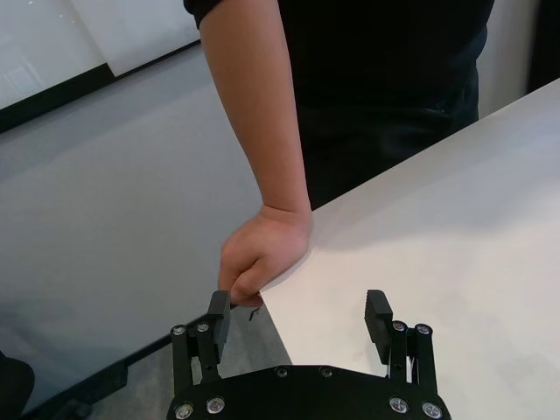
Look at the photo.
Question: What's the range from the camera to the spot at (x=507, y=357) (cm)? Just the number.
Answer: 20.1

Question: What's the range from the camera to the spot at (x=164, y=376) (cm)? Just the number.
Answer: 133.7

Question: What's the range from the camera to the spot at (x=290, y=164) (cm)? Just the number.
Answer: 32.0

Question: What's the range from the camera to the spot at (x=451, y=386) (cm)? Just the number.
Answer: 20.0

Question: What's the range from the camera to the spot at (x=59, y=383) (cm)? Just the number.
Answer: 139.8

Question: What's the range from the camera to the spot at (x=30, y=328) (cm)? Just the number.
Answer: 126.3

